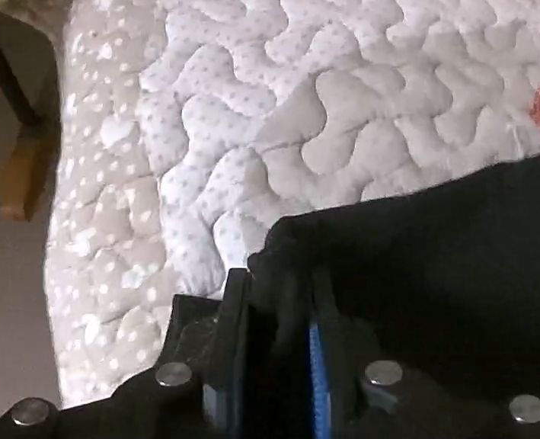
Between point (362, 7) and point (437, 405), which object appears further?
point (362, 7)

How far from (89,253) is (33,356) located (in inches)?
14.18

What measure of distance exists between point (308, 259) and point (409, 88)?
0.08 metres

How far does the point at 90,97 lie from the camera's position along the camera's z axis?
0.560 feet

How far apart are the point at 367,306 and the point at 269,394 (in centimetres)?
3.3

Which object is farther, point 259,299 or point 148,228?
point 148,228

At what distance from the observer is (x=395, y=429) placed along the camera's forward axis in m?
0.07

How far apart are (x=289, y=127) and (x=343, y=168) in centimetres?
2.2

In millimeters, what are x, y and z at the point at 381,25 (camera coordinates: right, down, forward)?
(43, -74, 167)

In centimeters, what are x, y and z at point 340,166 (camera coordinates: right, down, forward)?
(2.2, -1.7, 14.8)

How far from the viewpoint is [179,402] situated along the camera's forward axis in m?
0.08

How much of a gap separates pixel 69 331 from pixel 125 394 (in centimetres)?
9.7

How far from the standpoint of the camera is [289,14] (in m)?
0.17

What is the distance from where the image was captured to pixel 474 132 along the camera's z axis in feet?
0.50

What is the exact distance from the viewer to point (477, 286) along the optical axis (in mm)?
117

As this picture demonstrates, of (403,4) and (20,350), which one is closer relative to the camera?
(403,4)

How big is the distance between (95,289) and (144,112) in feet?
0.21

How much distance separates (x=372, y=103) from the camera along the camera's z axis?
154 millimetres

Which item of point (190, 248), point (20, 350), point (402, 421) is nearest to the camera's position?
point (402, 421)

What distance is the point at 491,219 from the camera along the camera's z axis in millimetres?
122

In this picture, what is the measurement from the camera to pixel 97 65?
17.3 cm

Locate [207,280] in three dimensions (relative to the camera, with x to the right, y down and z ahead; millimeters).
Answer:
(-19, 18, 140)

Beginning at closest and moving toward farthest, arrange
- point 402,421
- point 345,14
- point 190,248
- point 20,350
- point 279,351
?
point 402,421 → point 279,351 → point 190,248 → point 345,14 → point 20,350
